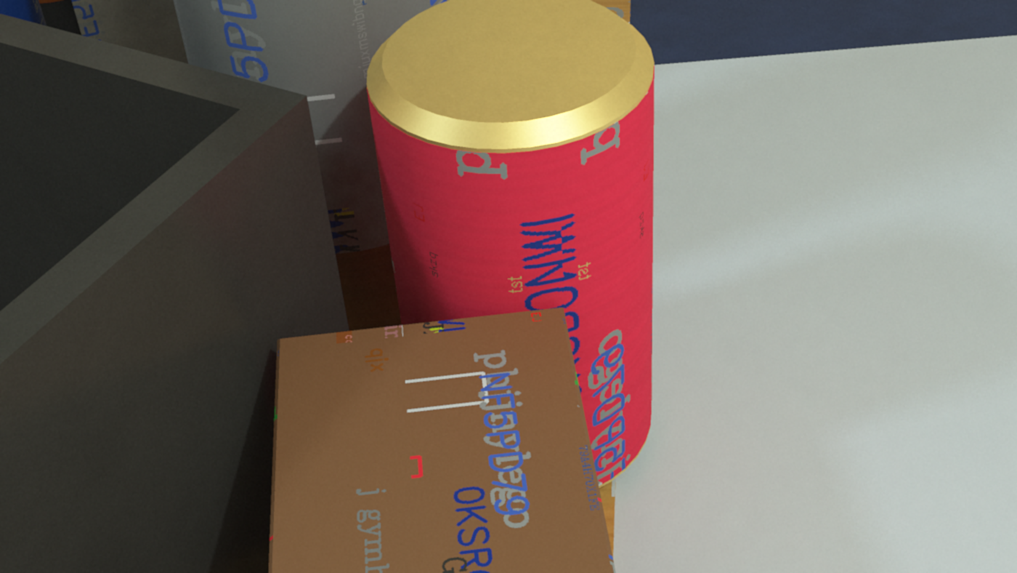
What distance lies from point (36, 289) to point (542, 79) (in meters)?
0.116

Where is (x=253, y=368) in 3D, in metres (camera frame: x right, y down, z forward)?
(-0.059, 0.019, 0.327)

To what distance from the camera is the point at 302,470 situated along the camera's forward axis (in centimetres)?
29.3

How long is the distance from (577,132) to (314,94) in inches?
3.70

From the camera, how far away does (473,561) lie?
0.894 feet

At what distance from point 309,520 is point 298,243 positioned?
74 mm

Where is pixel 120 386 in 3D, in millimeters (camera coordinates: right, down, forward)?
(-79, 20, 286)

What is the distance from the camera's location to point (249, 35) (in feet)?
1.172

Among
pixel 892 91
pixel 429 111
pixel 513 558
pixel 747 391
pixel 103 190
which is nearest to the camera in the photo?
pixel 513 558

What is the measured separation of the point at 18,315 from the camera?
26.4 cm

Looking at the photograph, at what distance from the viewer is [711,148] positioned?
0.501 metres

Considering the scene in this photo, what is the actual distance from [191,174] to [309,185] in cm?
3.8

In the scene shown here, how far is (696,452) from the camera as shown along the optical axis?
391 mm

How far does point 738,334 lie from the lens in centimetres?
42.7

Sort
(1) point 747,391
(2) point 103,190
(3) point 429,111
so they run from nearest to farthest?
(3) point 429,111, (2) point 103,190, (1) point 747,391

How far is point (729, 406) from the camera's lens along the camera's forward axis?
0.404 m

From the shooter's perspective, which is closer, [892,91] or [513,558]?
[513,558]

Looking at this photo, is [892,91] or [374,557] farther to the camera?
[892,91]

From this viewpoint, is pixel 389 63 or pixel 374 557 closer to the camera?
pixel 374 557

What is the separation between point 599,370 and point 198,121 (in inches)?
4.45

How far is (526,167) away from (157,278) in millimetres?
80

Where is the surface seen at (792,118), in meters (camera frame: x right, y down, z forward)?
(0.103, -0.061, 0.513)

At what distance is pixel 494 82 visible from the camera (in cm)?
31.2
